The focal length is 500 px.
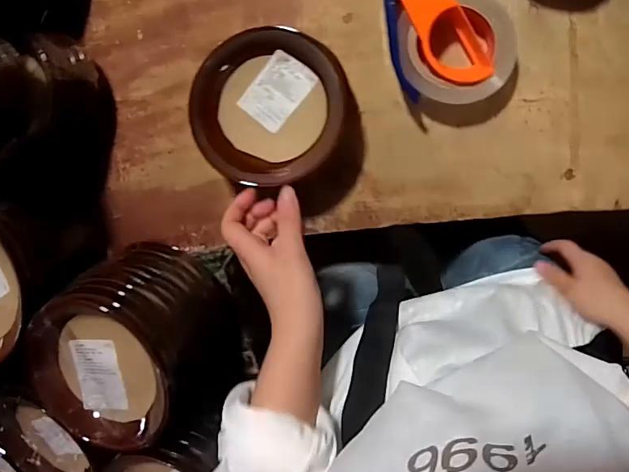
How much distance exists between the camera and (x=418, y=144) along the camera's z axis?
0.50 meters

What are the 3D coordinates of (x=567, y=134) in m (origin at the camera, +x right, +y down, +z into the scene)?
(0.263, -0.113, 0.470)

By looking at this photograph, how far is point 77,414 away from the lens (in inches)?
15.32

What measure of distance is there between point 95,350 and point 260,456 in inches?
7.27

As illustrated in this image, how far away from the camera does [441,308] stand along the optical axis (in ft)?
1.47

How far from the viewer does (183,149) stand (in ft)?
1.76

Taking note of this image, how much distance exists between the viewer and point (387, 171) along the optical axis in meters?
0.51

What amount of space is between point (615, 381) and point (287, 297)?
265mm

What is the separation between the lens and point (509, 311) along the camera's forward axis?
1.333 feet

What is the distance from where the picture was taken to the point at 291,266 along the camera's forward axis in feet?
1.24

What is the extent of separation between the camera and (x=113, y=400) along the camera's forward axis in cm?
41.6

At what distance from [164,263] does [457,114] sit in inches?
12.84

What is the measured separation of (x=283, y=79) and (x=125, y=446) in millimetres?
356

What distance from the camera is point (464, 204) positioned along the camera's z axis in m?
0.51

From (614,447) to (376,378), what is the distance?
0.22 meters

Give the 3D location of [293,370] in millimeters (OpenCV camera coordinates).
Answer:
(-18, 101, 369)

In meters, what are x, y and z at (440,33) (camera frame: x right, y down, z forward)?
(0.118, -0.206, 0.460)
